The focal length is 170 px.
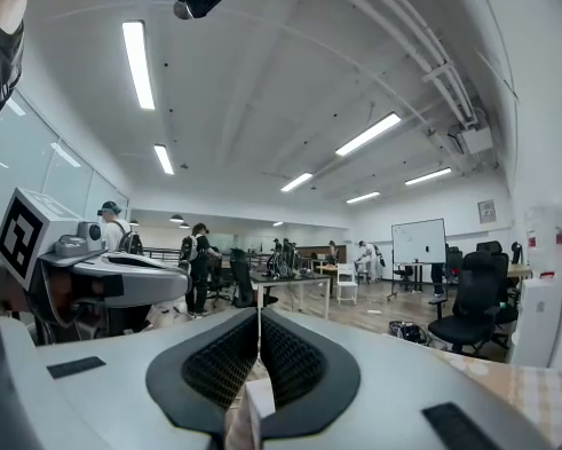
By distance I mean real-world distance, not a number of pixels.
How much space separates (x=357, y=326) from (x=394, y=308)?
1.231 m

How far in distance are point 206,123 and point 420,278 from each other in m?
6.577

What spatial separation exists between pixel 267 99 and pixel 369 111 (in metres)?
1.884

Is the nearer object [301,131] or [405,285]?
[301,131]

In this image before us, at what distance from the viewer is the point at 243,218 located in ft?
17.147

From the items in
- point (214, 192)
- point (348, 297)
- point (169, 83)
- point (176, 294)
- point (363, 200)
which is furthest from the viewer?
point (363, 200)

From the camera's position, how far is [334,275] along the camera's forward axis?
14.473 ft

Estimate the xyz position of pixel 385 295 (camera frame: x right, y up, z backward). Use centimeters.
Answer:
(261.0, -176.5, -385.3)

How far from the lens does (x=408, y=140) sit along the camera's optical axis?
312.3cm

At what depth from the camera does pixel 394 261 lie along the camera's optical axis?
370.2 centimetres

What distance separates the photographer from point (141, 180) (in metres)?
4.222

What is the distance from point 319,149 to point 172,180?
4.379 m

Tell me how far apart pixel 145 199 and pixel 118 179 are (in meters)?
1.255

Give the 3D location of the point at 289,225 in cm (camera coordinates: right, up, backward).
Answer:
(28.2, -0.2, -604.6)

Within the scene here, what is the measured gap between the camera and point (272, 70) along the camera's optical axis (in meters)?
2.111

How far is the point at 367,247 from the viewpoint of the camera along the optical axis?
5.455m

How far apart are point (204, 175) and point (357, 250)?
18.516ft

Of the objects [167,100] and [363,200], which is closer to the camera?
[167,100]

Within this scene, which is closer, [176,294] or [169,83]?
[176,294]

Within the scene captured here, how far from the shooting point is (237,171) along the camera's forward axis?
5182 mm

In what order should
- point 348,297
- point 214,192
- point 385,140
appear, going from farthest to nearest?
1. point 214,192
2. point 348,297
3. point 385,140

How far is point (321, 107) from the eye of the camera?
9.070ft

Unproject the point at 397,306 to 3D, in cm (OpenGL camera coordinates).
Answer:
(240.4, -165.8, -304.1)
